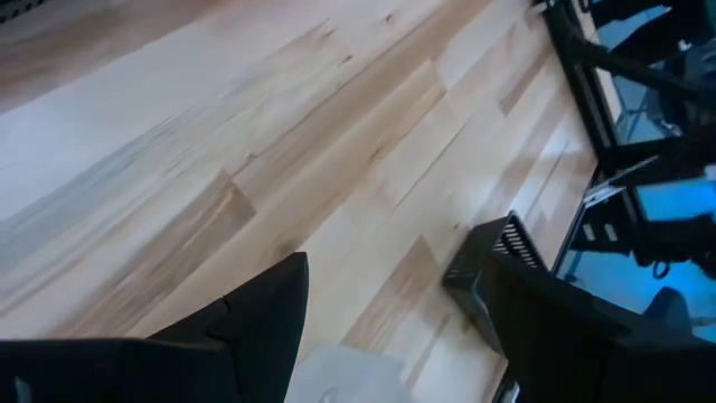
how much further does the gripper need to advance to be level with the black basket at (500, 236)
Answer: Approx. 28.4 cm.
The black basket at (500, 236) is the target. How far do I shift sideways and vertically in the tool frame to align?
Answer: Go 14.9 cm right and 12.1 cm down.
